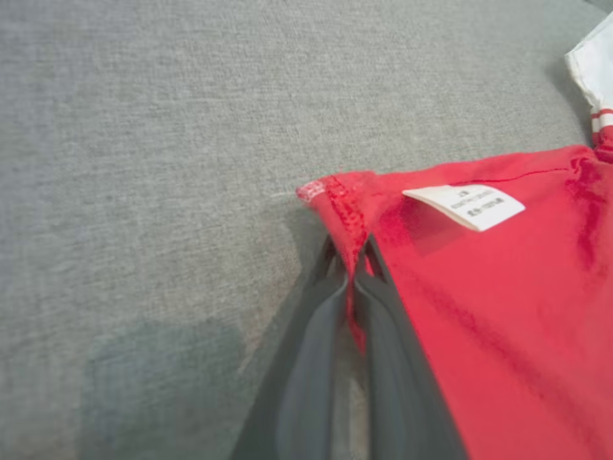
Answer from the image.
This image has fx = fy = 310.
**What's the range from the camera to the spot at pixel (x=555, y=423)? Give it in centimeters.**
Approximately 11.4 cm.

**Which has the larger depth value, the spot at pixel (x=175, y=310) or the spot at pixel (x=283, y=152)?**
The spot at pixel (x=283, y=152).

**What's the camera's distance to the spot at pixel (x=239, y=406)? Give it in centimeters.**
Approximately 9.3 cm.

